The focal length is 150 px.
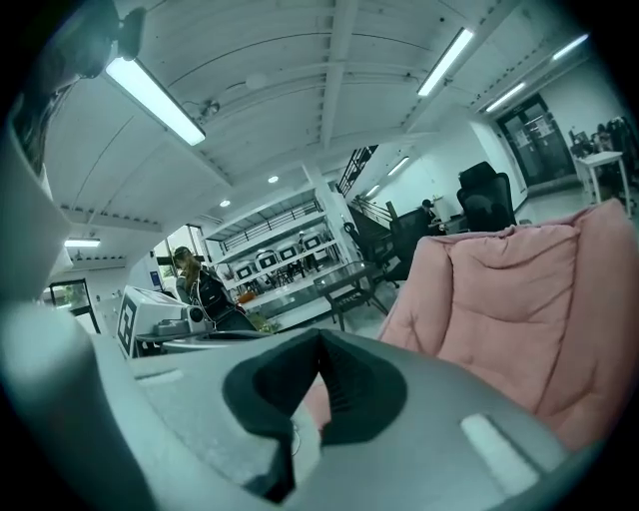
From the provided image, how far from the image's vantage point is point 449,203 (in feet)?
11.102

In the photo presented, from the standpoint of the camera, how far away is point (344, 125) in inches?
90.85

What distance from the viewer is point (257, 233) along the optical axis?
2.736 m

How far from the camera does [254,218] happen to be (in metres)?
2.302

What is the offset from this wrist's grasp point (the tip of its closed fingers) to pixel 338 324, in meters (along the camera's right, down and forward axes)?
(0.285, 0.895, 1.847)

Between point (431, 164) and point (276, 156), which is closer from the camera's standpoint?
point (276, 156)

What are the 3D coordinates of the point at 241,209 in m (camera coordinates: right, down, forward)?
(-2.349, -1.424, 4.160)

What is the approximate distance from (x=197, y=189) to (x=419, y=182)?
598.9cm

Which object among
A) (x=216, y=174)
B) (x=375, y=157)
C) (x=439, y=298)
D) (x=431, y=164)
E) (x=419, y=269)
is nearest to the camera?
(x=439, y=298)

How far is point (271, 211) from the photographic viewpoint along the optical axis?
2368 mm

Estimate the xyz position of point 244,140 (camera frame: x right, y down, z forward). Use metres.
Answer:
(-1.143, -1.779, 1.833)

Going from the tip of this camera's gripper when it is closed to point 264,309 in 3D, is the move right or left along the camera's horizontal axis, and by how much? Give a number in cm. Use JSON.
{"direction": "left", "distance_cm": 105.1}

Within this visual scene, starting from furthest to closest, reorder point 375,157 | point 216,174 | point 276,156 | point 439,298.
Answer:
1. point 375,157
2. point 276,156
3. point 216,174
4. point 439,298

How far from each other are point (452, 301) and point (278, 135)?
293.3 centimetres

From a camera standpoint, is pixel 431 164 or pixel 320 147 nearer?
pixel 320 147

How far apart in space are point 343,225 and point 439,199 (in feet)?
11.405

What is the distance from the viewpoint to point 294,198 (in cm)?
225.3

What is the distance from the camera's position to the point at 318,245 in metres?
2.330

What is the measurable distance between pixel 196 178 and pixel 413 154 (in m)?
5.725

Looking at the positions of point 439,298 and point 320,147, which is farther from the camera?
point 320,147

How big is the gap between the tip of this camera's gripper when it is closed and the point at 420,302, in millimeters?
464

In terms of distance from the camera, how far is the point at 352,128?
96.51 inches

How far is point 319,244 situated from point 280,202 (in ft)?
2.889

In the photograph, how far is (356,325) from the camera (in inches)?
68.88

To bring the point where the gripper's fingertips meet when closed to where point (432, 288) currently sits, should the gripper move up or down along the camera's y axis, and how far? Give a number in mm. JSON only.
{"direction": "down", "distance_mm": 53}

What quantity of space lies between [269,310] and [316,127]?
348.4 centimetres

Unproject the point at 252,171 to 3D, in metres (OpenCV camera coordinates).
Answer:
(-1.290, -1.647, 2.555)
